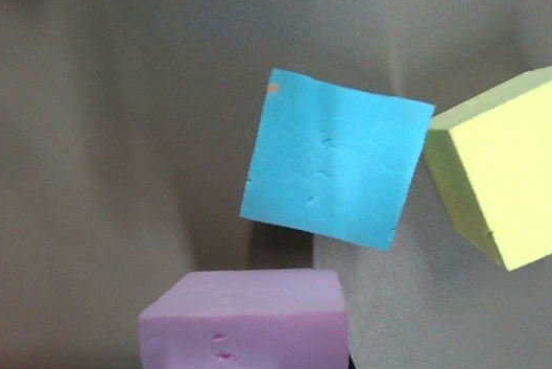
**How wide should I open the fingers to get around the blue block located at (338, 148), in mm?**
roughly 60 mm

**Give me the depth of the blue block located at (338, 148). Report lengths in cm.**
roughly 15.3 cm

